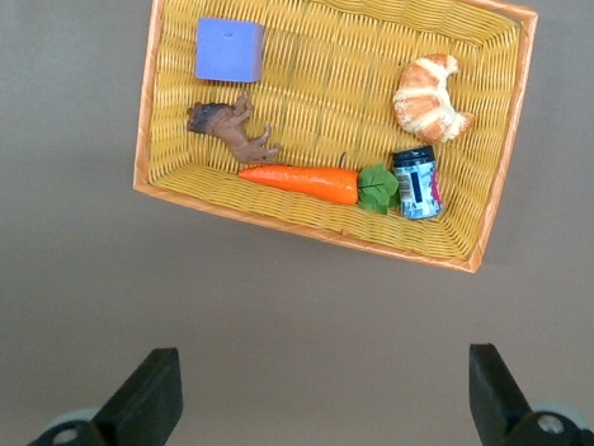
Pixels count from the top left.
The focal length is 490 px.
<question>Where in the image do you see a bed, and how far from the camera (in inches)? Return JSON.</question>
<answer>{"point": null, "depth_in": null}</answer>
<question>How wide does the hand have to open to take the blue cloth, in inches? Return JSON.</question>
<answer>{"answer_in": null}</answer>
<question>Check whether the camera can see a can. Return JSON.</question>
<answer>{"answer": true}</answer>
